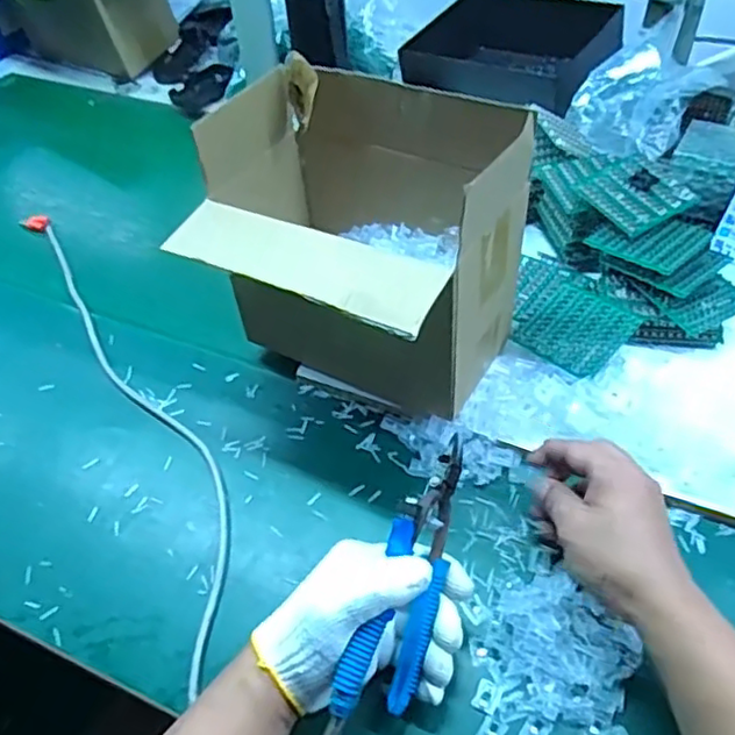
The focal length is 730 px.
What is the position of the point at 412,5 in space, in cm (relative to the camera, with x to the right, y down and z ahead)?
(6.8, -55.1, 110.6)

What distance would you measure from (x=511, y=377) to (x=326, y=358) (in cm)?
17.6

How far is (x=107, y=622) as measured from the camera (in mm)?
550

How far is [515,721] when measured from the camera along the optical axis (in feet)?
1.605

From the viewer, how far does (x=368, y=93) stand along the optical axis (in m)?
0.614

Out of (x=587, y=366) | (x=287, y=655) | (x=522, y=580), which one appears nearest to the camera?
(x=287, y=655)

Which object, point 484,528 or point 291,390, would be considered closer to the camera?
point 484,528

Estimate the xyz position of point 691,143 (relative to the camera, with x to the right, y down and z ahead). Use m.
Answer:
(0.318, -0.220, 0.713)

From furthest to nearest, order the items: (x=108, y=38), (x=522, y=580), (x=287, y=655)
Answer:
(x=108, y=38), (x=522, y=580), (x=287, y=655)

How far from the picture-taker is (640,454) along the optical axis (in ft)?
1.917

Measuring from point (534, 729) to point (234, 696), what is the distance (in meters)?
0.201

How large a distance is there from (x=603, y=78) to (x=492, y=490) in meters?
0.409

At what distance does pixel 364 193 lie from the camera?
68.0 centimetres

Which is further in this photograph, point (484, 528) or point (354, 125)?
point (354, 125)

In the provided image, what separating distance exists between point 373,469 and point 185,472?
0.546 ft

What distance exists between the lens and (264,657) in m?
0.458

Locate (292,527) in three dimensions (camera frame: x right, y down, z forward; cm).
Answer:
(-6.1, 13.1, 59.6)

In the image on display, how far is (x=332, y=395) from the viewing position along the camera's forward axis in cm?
68.1

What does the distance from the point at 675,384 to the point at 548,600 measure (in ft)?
0.710

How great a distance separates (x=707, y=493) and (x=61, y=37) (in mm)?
1110

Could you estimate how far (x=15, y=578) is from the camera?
581mm

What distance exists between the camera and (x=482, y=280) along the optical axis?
0.565 meters

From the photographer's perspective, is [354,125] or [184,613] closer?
[184,613]
